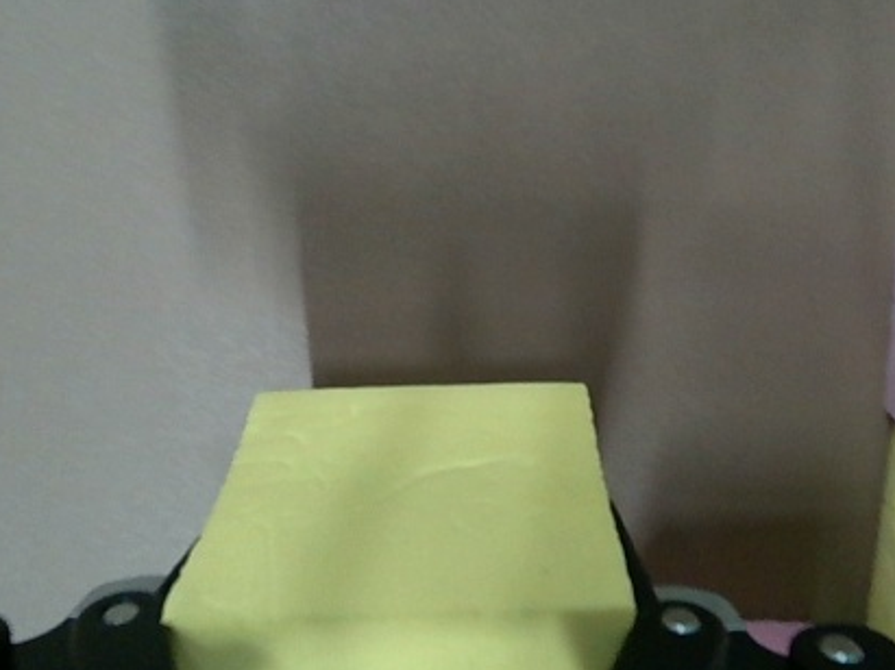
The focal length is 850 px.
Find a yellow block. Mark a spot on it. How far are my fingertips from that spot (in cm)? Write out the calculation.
Where the fingertips would meet: pixel (422, 563), depth ≈ 16.4 cm
Yellow block: pixel (403, 588), depth ≈ 11.4 cm
Ahead = object depth − fingertip depth = 11.4 − 16.4 = -5.0 cm
Right of the fingertips ≈ 0.1 cm
Down from the fingertips ≈ -1.5 cm
Total distance = √(ahead² + right² + down²) = √((-5.0)² + 0.1² + (-1.5)²) = 5.2 cm
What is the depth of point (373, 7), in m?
0.171
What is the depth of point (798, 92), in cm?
18.1
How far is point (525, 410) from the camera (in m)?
0.157
